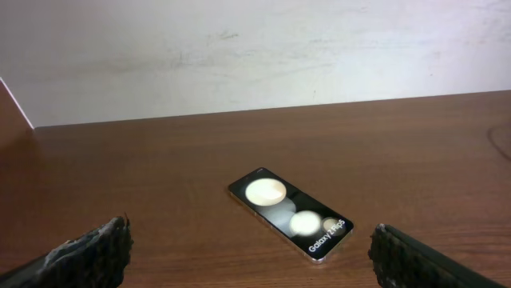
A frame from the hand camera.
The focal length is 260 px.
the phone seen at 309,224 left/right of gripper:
Right
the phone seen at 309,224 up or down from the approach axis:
Down
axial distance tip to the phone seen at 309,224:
0.16 m
